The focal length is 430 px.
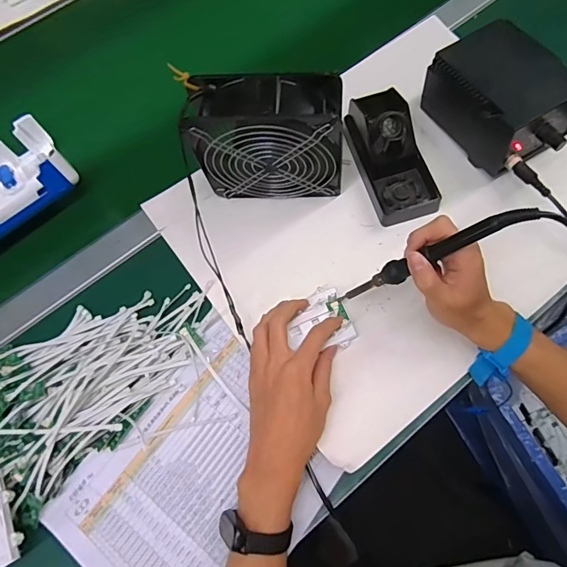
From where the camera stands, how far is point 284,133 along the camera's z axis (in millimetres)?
402

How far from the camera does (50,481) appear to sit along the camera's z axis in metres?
0.431

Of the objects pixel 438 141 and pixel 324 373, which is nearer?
pixel 324 373

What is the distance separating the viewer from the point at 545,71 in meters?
0.431

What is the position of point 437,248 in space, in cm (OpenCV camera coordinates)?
(13.3, -3.0, 36.2)

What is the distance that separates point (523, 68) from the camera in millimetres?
440

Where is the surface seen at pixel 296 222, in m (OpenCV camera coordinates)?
(0.017, -0.075, 0.520)

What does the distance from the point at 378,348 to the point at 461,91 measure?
300 mm

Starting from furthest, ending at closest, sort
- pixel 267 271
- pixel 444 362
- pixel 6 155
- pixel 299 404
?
pixel 6 155
pixel 267 271
pixel 444 362
pixel 299 404

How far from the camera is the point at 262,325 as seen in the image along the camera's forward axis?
423mm

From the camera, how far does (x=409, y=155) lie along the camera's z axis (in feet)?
1.559

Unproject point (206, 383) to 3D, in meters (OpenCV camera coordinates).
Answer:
(-0.078, 0.101, 0.455)

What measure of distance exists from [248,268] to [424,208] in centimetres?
21.0

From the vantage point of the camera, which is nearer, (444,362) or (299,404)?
(299,404)

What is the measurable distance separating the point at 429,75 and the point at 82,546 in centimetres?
60.6

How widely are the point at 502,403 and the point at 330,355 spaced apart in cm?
28.3

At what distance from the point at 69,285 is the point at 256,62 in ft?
1.550

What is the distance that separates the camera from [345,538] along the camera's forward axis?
630 mm

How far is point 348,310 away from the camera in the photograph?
463mm

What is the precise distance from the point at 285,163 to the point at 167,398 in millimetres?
270

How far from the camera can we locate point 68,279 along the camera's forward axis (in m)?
0.577

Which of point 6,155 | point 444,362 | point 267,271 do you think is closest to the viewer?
point 444,362
